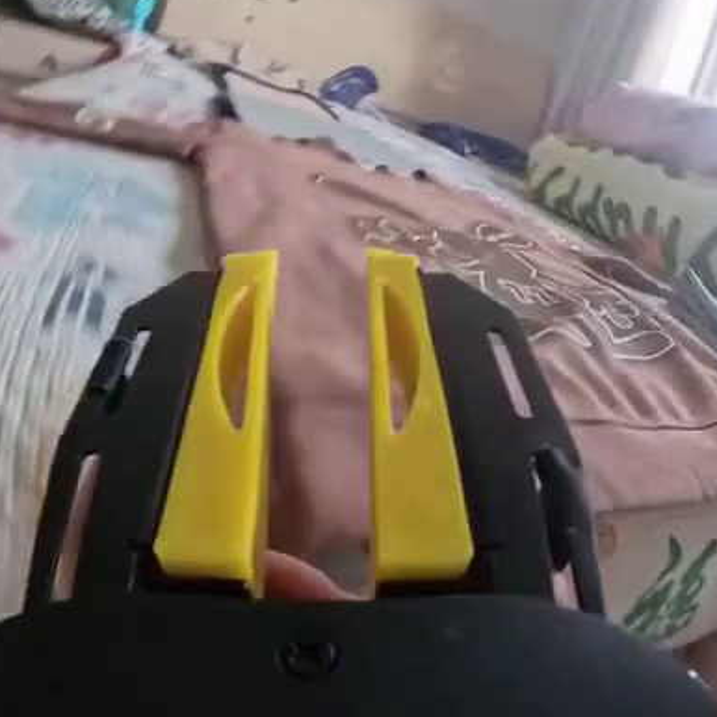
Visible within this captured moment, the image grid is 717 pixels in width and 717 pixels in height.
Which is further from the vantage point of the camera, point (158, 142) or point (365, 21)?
point (365, 21)

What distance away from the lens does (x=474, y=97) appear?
3061mm

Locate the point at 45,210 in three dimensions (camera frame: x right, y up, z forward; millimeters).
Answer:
(-325, 141, 463)

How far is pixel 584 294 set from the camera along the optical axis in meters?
0.829

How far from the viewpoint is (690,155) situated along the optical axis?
5.315 ft

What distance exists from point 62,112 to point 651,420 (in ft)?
3.268

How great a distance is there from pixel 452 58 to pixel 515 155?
2.442ft

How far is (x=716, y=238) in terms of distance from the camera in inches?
53.59

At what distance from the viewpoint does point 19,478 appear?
0.854ft

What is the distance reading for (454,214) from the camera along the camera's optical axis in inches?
41.14

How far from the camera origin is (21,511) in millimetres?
254

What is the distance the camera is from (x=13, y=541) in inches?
9.67

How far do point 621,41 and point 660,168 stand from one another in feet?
4.239

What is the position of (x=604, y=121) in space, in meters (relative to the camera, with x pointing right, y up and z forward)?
(1.145, 1.022, 2.055)

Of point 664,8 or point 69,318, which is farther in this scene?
point 664,8

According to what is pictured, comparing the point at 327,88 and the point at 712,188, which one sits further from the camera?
the point at 327,88

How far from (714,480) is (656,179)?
157.2 cm

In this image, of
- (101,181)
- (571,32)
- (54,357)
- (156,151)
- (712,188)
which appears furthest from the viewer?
(571,32)

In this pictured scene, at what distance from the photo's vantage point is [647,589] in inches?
17.51

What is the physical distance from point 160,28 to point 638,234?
2653 mm

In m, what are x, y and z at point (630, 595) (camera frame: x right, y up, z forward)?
(0.252, -0.231, 0.438)

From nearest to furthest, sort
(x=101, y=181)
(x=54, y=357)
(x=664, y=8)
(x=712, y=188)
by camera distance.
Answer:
(x=54, y=357), (x=101, y=181), (x=712, y=188), (x=664, y=8)

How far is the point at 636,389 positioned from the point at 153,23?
3.017 metres
